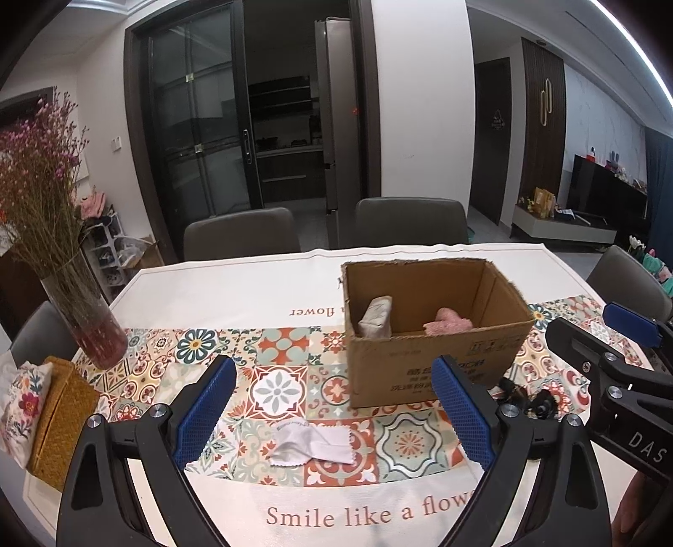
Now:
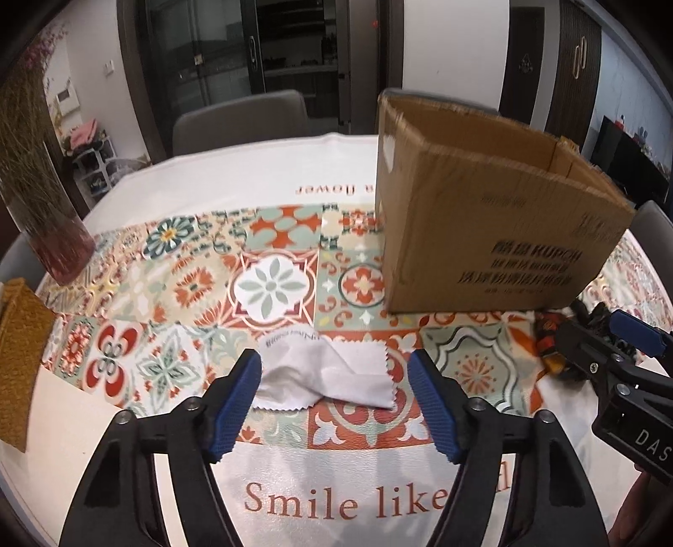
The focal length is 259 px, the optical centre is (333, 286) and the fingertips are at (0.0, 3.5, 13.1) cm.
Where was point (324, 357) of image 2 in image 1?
[311, 436]
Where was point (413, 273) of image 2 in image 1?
[360, 389]
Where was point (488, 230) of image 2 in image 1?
[400, 366]
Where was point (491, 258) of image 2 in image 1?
[408, 377]
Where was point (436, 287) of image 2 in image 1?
[377, 394]
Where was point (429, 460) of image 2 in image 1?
[376, 493]
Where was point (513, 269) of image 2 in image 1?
[427, 380]
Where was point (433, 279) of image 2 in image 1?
[373, 391]
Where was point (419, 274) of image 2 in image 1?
[363, 390]
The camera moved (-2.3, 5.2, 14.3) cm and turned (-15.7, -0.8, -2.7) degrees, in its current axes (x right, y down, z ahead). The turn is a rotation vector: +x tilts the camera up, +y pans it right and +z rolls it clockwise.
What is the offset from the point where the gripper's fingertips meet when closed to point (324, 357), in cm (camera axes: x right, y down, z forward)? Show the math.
Match in image 1: (311, 436)
Lens distortion: too large to triangulate
Estimated depth ≈ 19.0 cm
Right of the camera ≈ -0.7 cm
Down from the camera ≈ 5.4 cm
Offset = (right, down, depth) − fingertips = (-0.7, 5.4, 19.0) − (0.0, 3.5, 13.1) = (-0.7, 1.9, 5.9) cm
Between the fingers? no
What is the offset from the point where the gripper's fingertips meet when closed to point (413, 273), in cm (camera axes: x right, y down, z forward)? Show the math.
Match in image 1: (360, 389)
Lens distortion: small
Corrected for the turn = (360, 389) rotated by (15.7, 0.8, 2.7) degrees = (359, 314)
Shift in x = 359 − 413 = -54 px
Pixels from centre = 359 − 333 = 26 px
Depth = (focal length × move right − pixels from centre × move ahead) / shift = (259 × (-2.3) − 26 × 14.3) / (-54) = (-595.7 − 371.8) / (-54) = -967.5 / (-54) = 17.9 cm
Right of the camera ≈ 5.7 cm
Down from the camera ≈ -0.9 cm
Offset = (right, down, depth) − fingertips = (5.7, -0.9, 17.9) − (0.0, 3.5, 13.1) = (5.7, -4.4, 4.8) cm
Between the fingers? no
